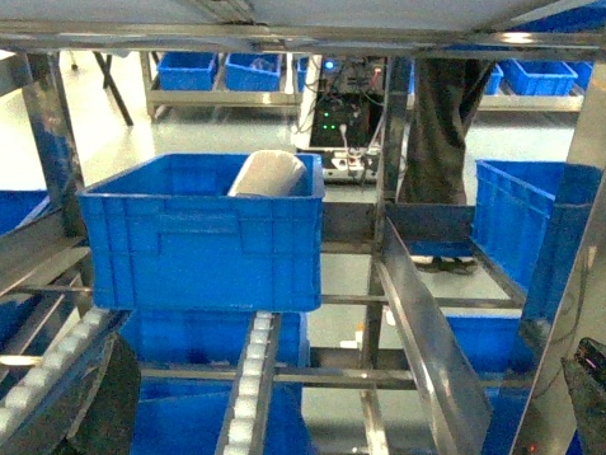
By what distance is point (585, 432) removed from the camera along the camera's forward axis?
0.09 meters

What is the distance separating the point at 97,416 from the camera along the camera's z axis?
0.08 m

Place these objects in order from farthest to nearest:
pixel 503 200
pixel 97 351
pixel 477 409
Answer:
pixel 503 200 > pixel 97 351 > pixel 477 409

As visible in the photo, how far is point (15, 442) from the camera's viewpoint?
0.07 meters

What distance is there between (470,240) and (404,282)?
0.981 ft

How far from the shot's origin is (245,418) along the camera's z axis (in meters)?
0.50

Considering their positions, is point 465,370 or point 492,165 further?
point 492,165

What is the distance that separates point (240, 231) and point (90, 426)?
1.897 ft

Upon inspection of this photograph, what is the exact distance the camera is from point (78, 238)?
1.05m

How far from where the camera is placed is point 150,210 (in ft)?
2.12

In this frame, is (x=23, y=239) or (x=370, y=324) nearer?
(x=23, y=239)

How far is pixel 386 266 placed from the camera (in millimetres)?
956

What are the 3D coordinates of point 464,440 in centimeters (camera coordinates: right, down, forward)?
(14.8, 19.5, 45.8)

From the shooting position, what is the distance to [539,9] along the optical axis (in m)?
0.31

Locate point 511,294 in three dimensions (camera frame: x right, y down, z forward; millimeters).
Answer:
(355, 114, 863)

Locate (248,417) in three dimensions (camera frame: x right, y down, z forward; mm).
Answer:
(-54, 190, 506)

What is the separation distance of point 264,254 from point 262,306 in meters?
0.07

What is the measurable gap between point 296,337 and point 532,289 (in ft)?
2.88

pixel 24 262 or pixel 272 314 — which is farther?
pixel 24 262

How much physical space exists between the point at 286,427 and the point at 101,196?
1.565 feet

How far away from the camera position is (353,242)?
106.9 cm

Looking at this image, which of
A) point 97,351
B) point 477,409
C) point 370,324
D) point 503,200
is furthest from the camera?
point 370,324

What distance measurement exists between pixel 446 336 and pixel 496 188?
1.407 ft
